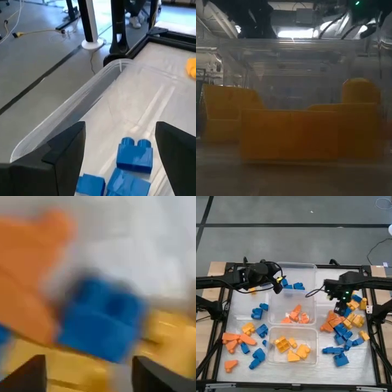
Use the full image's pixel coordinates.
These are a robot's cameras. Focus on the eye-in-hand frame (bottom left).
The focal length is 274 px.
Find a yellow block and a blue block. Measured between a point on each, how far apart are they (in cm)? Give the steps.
Yellow block: pixel (65, 384), depth: about 25.6 cm
Blue block: pixel (100, 324), depth: about 22.7 cm
Difference across the image: about 6.3 cm
Depth difference = 25.6 - 22.7 = 2.9 cm
Straight-line distance = sqrt(difference across the image^2 + depth difference^2) = sqrt(6.3^2 + 2.9^2) = 6.9 cm
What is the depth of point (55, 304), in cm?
25.0
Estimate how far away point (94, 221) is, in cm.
21.9
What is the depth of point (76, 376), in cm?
25.0
